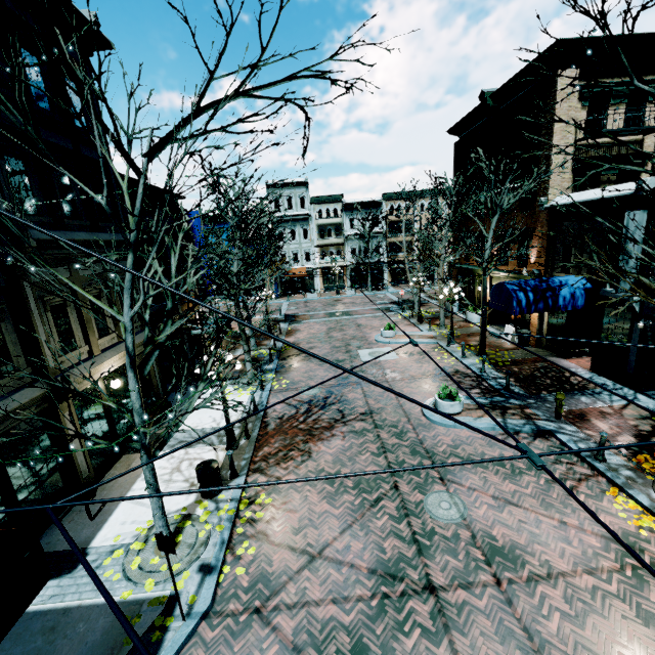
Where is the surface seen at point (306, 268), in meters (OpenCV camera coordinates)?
(-2.79, -7.82, 43.50)

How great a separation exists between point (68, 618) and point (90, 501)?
680 cm

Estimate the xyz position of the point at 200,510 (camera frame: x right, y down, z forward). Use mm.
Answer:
(-3377, 4842, 8680)

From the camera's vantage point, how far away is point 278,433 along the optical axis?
12172mm

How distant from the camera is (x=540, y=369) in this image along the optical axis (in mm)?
15297

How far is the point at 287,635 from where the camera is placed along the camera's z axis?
5863 millimetres

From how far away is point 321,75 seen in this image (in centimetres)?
535

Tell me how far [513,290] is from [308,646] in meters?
13.4

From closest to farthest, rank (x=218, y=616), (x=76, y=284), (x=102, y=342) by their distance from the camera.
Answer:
(x=218, y=616) → (x=76, y=284) → (x=102, y=342)

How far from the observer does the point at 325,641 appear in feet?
18.8

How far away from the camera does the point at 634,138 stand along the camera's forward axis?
50.8ft

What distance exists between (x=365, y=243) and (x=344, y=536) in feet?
120

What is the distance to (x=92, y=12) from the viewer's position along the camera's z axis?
10766 mm

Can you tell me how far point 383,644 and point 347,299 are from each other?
33.9 metres

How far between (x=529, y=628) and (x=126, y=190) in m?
10.6

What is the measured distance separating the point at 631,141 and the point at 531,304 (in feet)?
32.9

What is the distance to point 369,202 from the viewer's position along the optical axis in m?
41.3

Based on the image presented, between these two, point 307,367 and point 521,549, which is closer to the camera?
point 521,549

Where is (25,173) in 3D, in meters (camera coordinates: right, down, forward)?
(-7.89, -4.02, 8.54)

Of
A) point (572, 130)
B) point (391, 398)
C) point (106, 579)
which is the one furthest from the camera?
point (572, 130)

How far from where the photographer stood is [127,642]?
228 inches

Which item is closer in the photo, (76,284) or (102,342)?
(76,284)

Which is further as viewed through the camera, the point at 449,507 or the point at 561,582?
the point at 449,507
